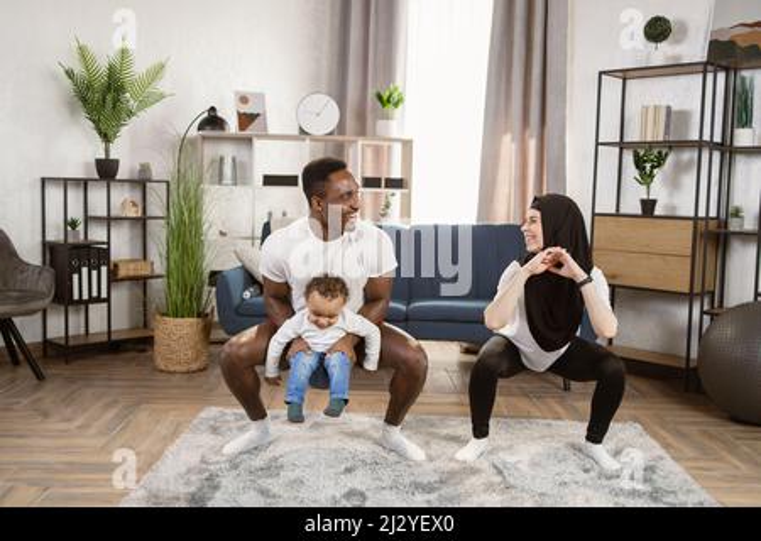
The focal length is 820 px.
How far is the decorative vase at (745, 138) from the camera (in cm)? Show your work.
Edges: (732, 138), (756, 138)
True size ≈ 12.4 cm
Size in the image = 756 - 732 = 24 px
Distance from the camera = focal length * true size / size in the image = 820 * 12.4 / 24 = 423.7 cm
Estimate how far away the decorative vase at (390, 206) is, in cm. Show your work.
Edges: (390, 191), (389, 221)
True size ≈ 20.9 cm
Size in the image = sqrt((390 - 389)^2 + (221 - 191)^2) = 30 px
Distance from the camera = focal length * true size / size in the image = 820 * 20.9 / 30 = 571.3 cm
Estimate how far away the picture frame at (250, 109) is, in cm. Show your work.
Edges: (251, 91), (251, 133)
True size ≈ 27.4 cm
Size in the image = 133 - 91 = 42 px
Distance from the camera = focal length * true size / size in the image = 820 * 27.4 / 42 = 535.0 cm
